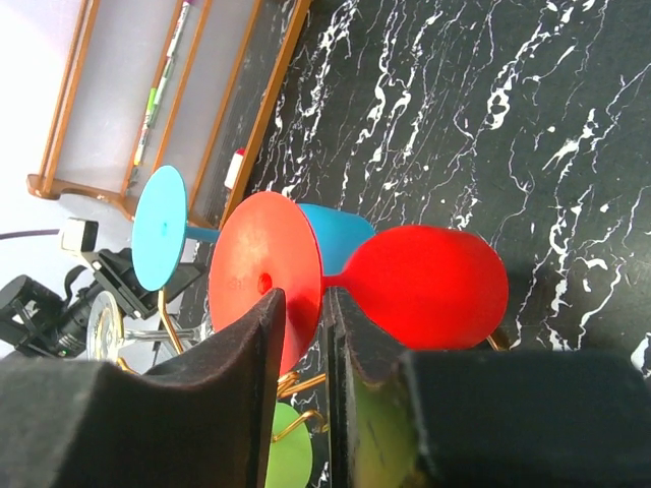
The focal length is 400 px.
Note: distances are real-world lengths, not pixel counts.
### From point 178,156, how far is point 2,121? Use a full sentence.
The real-world distance between point 178,156 and point 2,121 is approximately 280 mm.

### From point 582,278, how far is point 300,100? Use a full sentence.
The real-world distance between point 582,278 and point 300,100 is approximately 491 mm.

### From point 225,122, how far is point 522,276? Use a full sentence.
The real-world distance between point 225,122 and point 522,276 is approximately 654 mm.

### What is the distance between the camera and point 300,100? Use a full sentence.
Point 300,100 has a depth from the camera of 658 mm.

### Point 225,122 or point 522,276, farther from camera? Use a full sentence.
Between point 522,276 and point 225,122, the one that lies farther from the camera is point 225,122.

